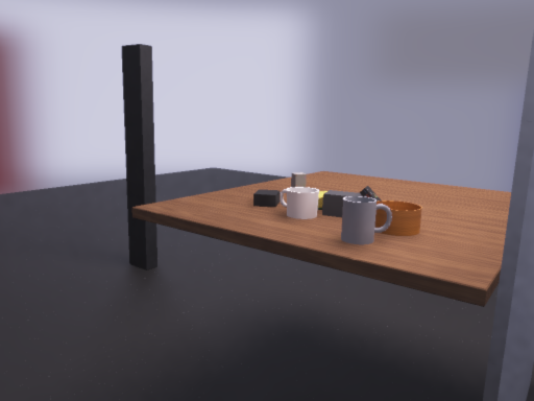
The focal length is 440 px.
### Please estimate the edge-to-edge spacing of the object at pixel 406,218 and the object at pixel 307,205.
14.3 centimeters

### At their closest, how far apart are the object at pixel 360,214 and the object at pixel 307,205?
15.8 centimeters

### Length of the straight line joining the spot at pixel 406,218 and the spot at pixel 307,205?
24.3 centimeters

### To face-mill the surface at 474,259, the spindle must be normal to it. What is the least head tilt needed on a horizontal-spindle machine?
90°

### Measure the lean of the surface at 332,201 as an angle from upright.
1°

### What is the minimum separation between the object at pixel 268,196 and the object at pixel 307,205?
3.7 centimeters

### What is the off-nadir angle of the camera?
79°

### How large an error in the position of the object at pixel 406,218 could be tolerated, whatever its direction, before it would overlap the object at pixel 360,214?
3.7 centimeters

